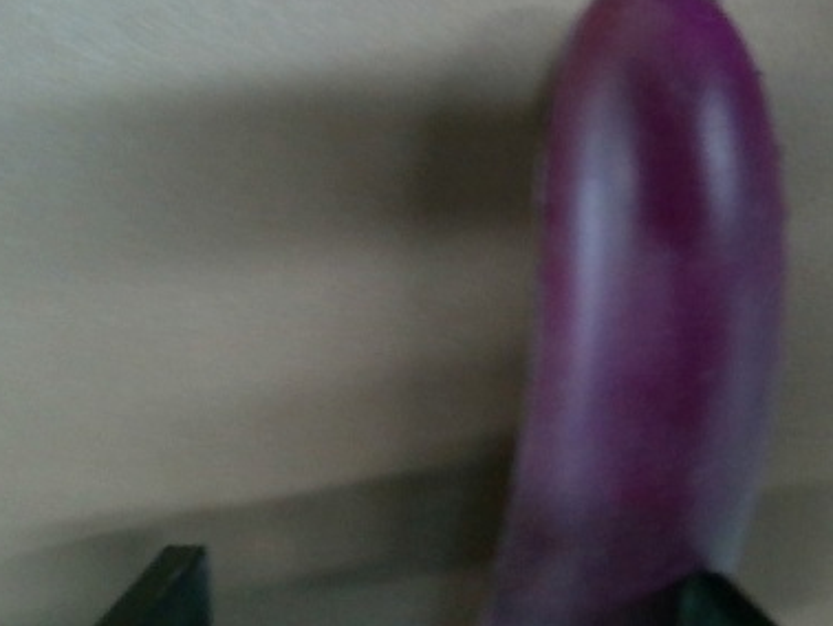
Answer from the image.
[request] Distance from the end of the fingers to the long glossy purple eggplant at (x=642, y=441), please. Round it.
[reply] 0.06 m.
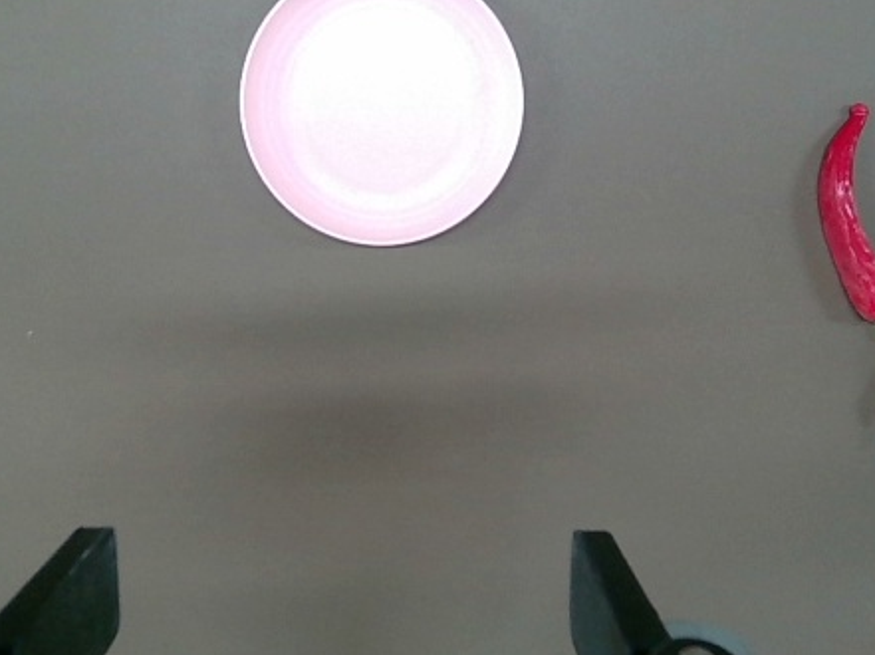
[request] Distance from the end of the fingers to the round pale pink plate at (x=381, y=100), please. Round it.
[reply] 0.42 m.
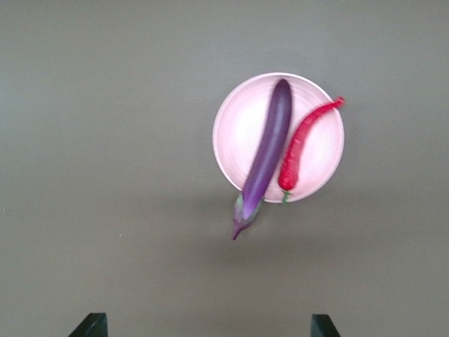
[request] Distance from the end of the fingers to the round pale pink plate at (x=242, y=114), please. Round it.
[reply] 0.42 m.
